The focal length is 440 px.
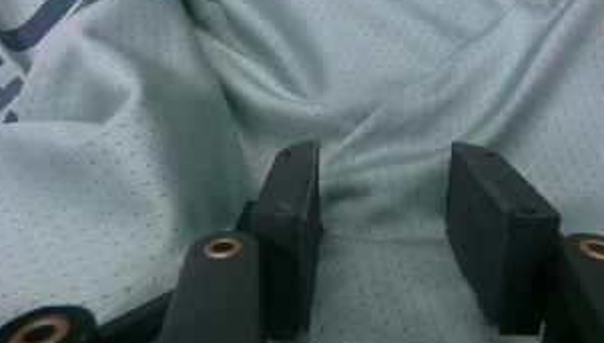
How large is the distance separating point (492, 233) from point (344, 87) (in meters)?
0.060

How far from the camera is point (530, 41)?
0.353ft

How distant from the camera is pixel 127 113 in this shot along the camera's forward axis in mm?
96

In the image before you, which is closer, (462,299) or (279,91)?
(462,299)

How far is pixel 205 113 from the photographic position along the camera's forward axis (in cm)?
11.2

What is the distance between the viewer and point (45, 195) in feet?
0.332

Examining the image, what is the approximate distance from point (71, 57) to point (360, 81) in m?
0.072

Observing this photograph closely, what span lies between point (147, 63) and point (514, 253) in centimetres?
9.0

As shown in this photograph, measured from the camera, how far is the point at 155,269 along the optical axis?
0.307ft

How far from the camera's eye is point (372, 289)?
3.69 inches

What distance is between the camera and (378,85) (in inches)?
4.51

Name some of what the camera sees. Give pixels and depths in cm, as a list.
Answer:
- shirt (324,29): 12.9 cm

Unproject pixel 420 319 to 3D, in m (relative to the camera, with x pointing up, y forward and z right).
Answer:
(-0.031, 0.090, 0.025)

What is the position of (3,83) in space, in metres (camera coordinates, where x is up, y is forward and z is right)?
(0.026, 0.134, -0.086)

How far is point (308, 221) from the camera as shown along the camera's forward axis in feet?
0.253

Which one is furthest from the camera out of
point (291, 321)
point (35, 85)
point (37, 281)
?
point (35, 85)

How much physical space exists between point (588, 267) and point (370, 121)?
5.8 centimetres

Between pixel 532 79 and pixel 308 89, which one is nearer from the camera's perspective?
pixel 532 79
